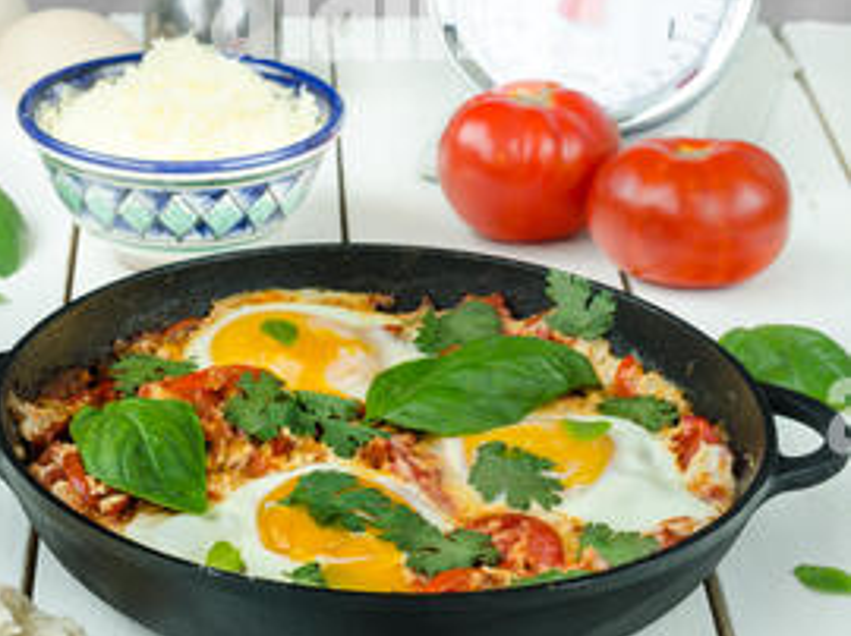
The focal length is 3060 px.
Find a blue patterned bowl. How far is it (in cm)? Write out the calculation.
Location: (178, 184)
Endpoints: (45, 168), (313, 177)
Apparent size = √((313 − 45)² + (177 − 168)²) = 268 px
Actual size ≈ 10.9 cm
Distance = focal length × actual size ÷ apparent size = 3060 × 10.9 ÷ 268 = 124.5 cm
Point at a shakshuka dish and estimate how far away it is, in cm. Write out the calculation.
Location: (386, 445)
Endpoints: (20, 432), (732, 458)
Apparent size = √((732 − 20)² + (458 − 432)²) = 712 px
Actual size ≈ 25.2 cm
Distance = focal length × actual size ÷ apparent size = 3060 × 25.2 ÷ 712 = 108.3 cm
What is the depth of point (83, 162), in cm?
123.8
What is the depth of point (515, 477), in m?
1.064
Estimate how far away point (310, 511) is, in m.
1.045
